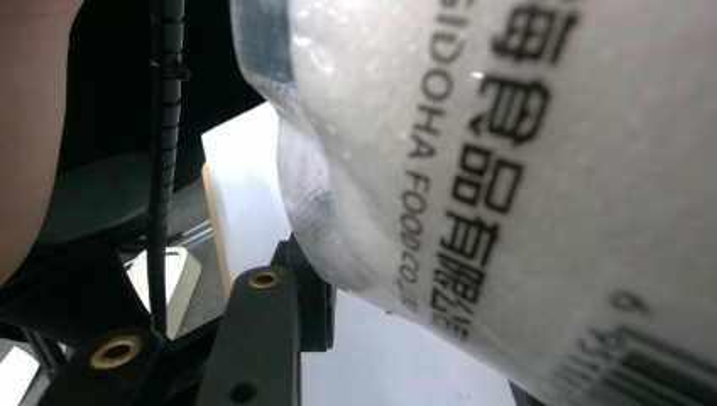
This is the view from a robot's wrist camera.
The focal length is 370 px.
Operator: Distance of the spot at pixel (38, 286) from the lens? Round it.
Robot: I'd estimate 24 cm.
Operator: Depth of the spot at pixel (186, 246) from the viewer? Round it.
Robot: Roughly 126 cm from the viewpoint.
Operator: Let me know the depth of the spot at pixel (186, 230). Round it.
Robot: 130 cm, roughly.
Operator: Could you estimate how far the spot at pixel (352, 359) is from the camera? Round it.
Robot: 20 cm from the camera.
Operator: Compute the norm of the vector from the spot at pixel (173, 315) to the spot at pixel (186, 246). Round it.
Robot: It comes to 28 cm.
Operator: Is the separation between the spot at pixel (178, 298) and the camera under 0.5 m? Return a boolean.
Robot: false
